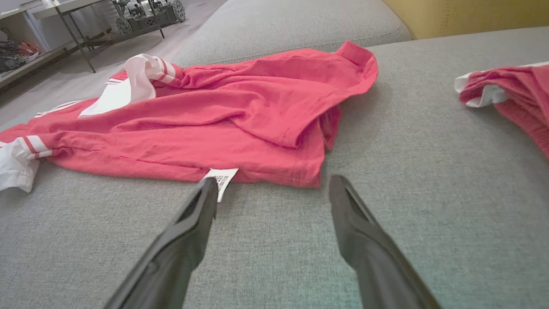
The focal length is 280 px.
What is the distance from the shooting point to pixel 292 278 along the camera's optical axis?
0.16 meters

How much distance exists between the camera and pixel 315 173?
7.13 inches

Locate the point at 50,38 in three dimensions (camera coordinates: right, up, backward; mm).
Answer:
(-1761, 908, -2044)

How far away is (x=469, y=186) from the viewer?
172 mm

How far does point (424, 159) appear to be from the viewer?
0.636ft

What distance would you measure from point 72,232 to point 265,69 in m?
0.23

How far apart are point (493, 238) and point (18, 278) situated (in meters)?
0.30

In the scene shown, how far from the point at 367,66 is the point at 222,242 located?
21.2 centimetres

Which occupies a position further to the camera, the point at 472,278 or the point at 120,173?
the point at 120,173

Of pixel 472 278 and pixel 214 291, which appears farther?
pixel 214 291

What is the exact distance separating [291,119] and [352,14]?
506 millimetres

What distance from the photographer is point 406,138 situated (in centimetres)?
21.2

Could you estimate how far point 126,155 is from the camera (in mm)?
250

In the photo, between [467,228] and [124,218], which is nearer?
[467,228]

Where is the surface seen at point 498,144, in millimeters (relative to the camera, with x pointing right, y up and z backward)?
(154, 7, -191)

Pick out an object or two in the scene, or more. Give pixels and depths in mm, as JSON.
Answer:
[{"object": "wooden floor", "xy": [77, 82], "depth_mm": 1796}]

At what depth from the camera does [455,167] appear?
18.4cm

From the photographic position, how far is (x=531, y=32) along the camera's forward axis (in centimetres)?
33.7
